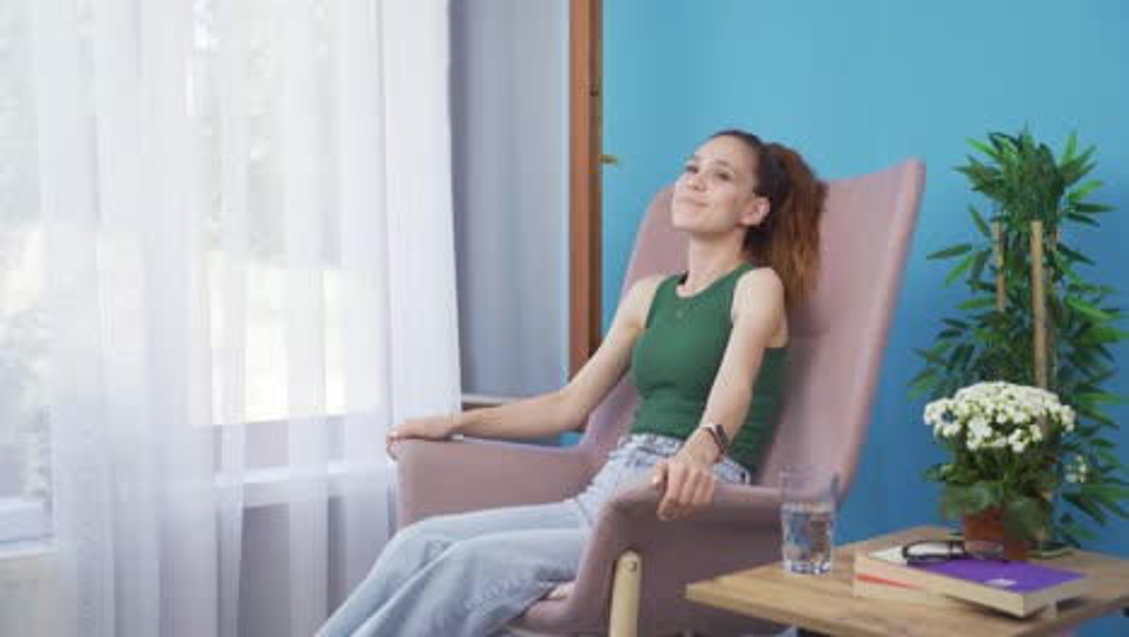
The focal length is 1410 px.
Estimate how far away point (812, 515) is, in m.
1.793
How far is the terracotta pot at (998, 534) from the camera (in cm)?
184.4
